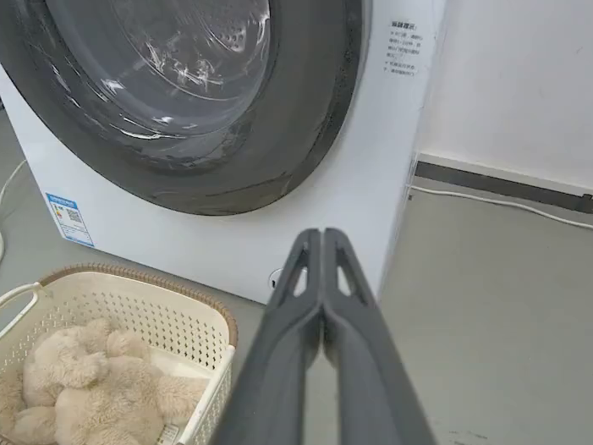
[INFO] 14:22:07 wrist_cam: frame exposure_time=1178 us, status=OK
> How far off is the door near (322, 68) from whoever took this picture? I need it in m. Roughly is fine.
Estimated at 0.36 meters.
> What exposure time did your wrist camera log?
The logged exposure time was 1178 us.
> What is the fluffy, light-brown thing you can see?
It is a plush stuffed toy.
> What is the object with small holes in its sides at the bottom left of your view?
It is a cream plastic basket with a tan rim.
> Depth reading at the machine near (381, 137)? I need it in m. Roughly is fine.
Looks like 0.43 meters.
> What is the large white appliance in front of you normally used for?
It is normally used for washing clothes and other laundry.
